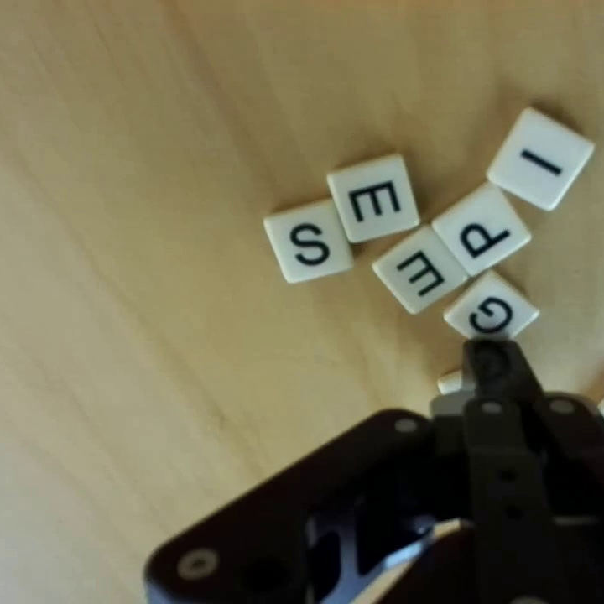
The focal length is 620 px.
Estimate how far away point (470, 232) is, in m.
0.153
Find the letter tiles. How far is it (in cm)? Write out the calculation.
Location: (440, 255)
Edge pixels: (398, 243), (441, 299)
Span in pixels = sqrt((441 - 398)**2 + (299 - 243)**2) = 71 px
Real span ~ 1.9 cm
Distance = focal length * real span / span in pixels = 620 * 1.9 / 71 = 16.6 cm
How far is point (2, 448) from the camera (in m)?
0.193
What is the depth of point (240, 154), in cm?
14.8
